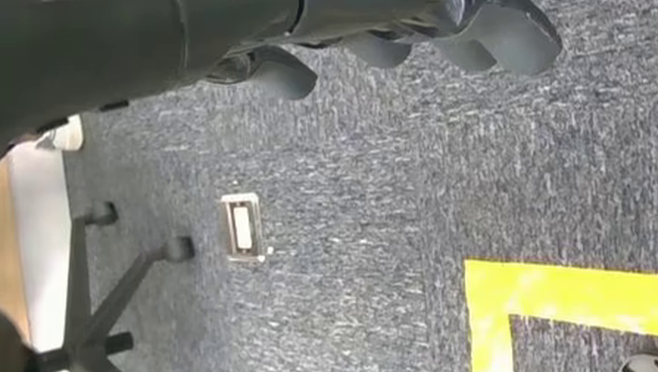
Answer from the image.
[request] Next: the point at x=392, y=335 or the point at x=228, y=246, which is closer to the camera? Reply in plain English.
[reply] The point at x=392, y=335, it seems.
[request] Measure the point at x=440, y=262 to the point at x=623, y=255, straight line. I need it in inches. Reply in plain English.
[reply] It's about 8.0 inches.
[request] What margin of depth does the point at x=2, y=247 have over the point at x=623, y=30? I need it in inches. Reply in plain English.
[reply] 29.9 inches farther.
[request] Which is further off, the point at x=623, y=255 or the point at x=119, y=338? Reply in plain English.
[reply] My answer is the point at x=119, y=338.
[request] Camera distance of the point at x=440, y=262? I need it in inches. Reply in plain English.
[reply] The depth is 27.2 inches.
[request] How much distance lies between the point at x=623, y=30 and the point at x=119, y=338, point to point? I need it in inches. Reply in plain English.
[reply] Roughly 38.1 inches.
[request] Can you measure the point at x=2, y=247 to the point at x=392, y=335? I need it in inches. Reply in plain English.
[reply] It's about 35.0 inches.
